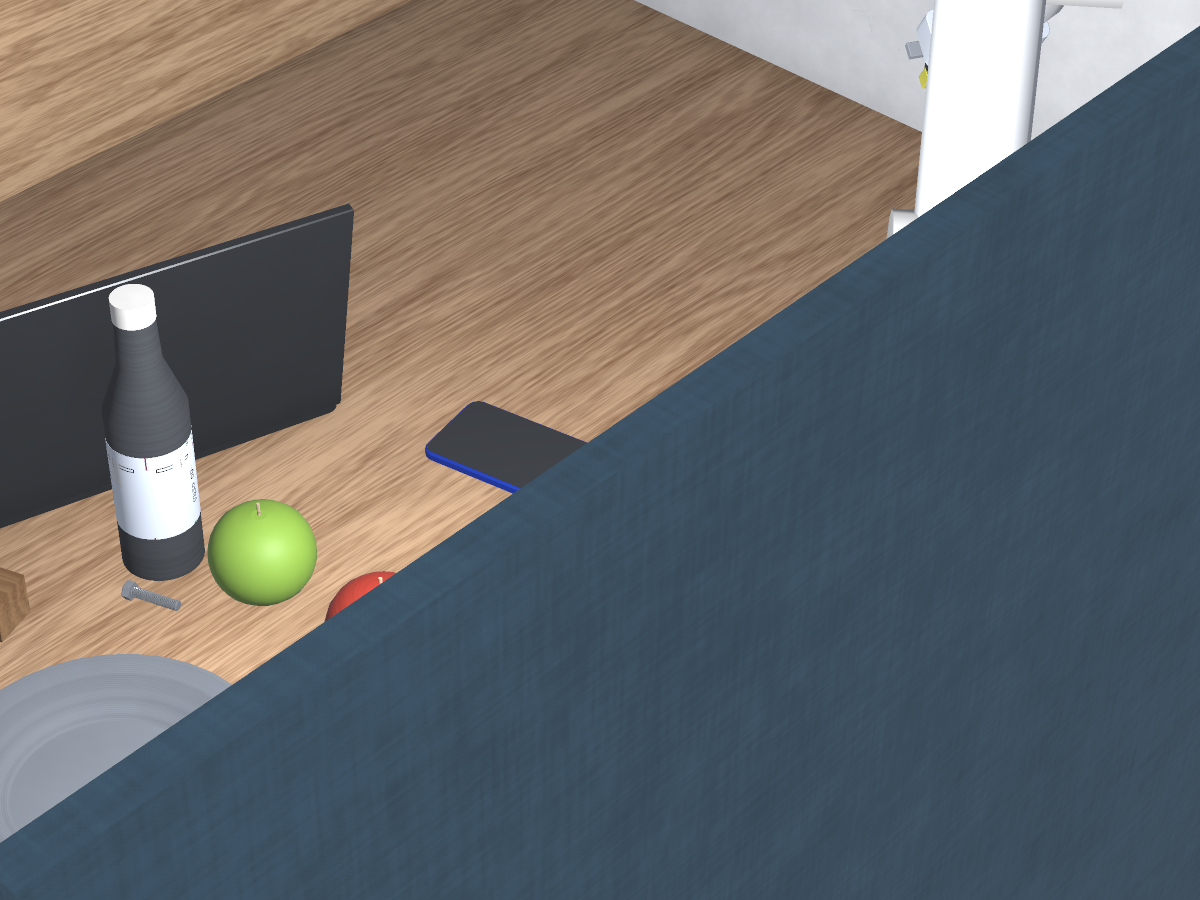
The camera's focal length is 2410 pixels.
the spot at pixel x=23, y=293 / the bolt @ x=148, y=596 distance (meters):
0.41
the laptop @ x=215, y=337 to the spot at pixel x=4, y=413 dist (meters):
0.16
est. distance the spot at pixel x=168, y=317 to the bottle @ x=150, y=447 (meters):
0.10
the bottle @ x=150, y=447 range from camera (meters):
1.66
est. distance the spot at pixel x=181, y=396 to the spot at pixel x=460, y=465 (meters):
0.25
